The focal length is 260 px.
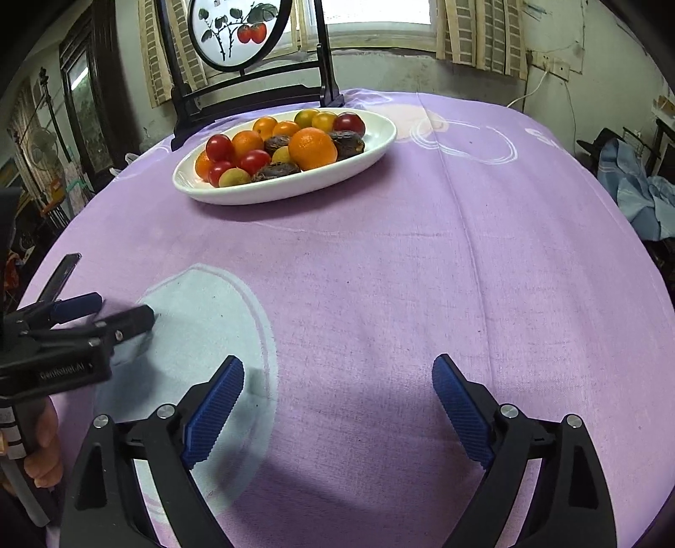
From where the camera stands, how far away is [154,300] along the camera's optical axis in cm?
16.2

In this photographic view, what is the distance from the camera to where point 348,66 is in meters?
0.76

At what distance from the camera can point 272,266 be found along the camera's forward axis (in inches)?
6.68

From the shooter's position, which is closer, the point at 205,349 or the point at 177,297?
the point at 205,349

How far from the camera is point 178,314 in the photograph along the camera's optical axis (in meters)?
0.15

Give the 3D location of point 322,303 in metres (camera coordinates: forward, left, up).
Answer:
(0.148, 0.009, -0.009)

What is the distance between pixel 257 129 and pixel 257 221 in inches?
6.69

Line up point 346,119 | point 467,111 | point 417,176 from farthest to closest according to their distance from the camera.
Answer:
point 467,111
point 346,119
point 417,176

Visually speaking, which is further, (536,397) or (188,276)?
(188,276)

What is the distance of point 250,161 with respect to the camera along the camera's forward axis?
0.22m

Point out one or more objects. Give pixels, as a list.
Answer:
- white oval plate (371, 143)

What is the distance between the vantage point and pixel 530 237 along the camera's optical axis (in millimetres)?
160

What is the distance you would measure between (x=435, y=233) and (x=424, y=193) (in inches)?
2.06

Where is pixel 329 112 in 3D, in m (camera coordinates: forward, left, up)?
(0.277, 0.012, 0.222)

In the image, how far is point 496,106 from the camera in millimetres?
385

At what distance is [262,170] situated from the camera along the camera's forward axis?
0.20 m

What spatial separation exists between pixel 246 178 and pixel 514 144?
34.7 centimetres

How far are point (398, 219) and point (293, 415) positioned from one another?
15.0cm
